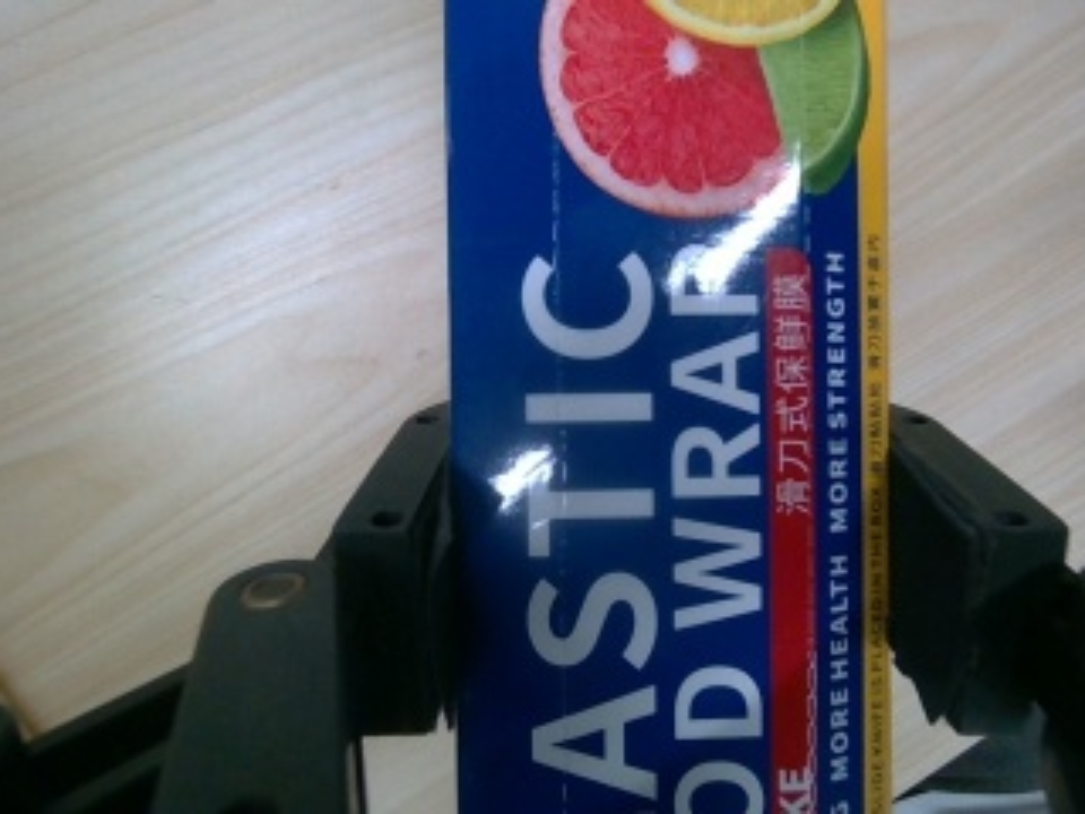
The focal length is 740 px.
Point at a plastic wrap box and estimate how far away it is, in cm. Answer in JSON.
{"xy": [659, 442], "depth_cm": 8.2}
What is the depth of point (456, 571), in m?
0.082
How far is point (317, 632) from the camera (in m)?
0.061
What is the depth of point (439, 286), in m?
0.225
